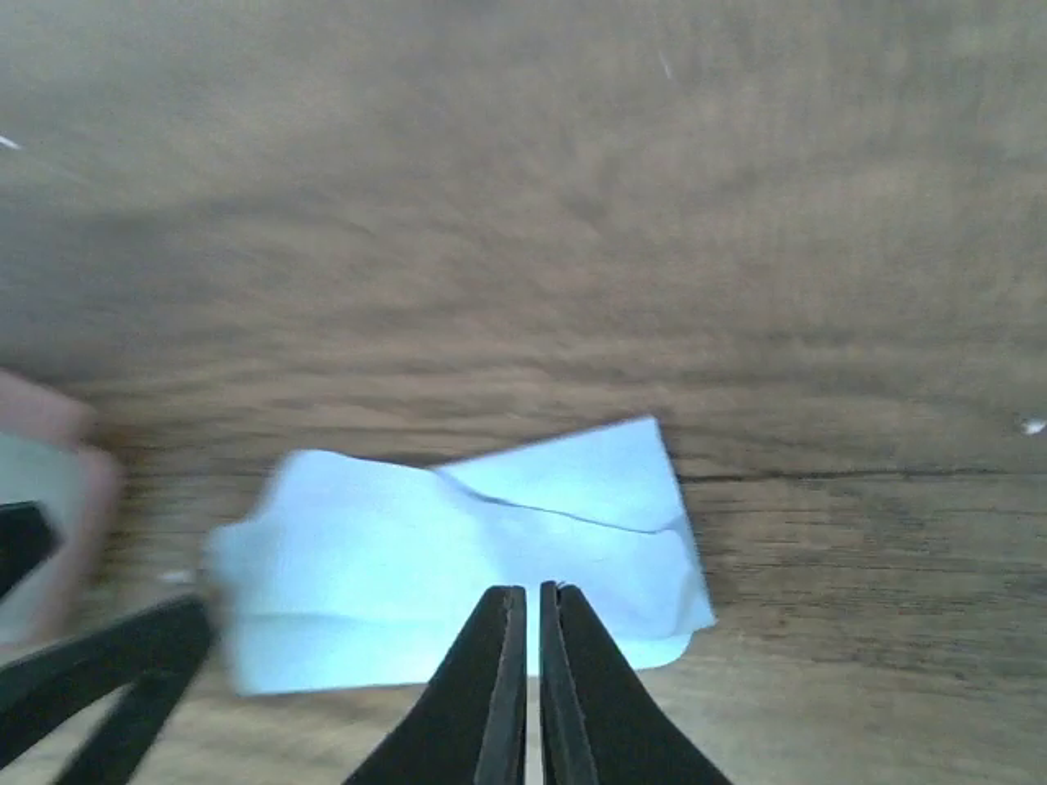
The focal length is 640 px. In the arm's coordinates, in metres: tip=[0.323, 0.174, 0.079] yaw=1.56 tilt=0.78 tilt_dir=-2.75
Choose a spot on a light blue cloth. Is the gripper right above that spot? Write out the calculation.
Light blue cloth: pixel (362, 563)
Spot straight below the gripper: (530, 622)
Error right in the picture ~ -0.076 m
Error up in the picture ~ 0.008 m
Picture right, in the arm's axes = (cos(yaw), sin(yaw)) = (cos(1.56), sin(1.56)) = (0.011, 1.000)
Picture up, in the arm's axes = (-sin(yaw), cos(yaw)) = (-1.000, 0.011)
Move = error right * picture right + error up * picture up = -0.076 * (0.011, 1.000) + 0.008 * (-1.000, 0.011) = (-0.009, -0.076) m
Target = tip + move = (0.323, 0.174) + (-0.009, -0.076) = (0.314, 0.098) m
Distance to move = sqrt((-0.009)**2 + (-0.076)**2) = 0.077 m
Lined up (within 0.02 m)? 0.077 >= 0.02, so no
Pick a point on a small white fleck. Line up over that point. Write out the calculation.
Small white fleck: pixel (1034, 426)
Spot straight below the gripper: (530, 622)
Error right in the picture ~ 0.088 m
Error up in the picture ~ 0.037 m
Picture right, in the arm's axes = (cos(yaw), sin(yaw)) = (cos(1.56), sin(1.56)) = (0.011, 1.000)
Picture up, in the arm's axes = (-sin(yaw), cos(yaw)) = (-1.000, 0.011)
Move = error right * picture right + error up * picture up = 0.088 * (0.011, 1.000) + 0.037 * (-1.000, 0.011) = (-0.036, 0.088) m
Target = tip + move = (0.323, 0.174) + (-0.036, 0.088) = (0.287, 0.262) m
Distance to move = sqrt((-0.036)**2 + 0.088**2) = 0.095 m
Already lined up (within 0.02 m)? 0.095 >= 0.02, so no
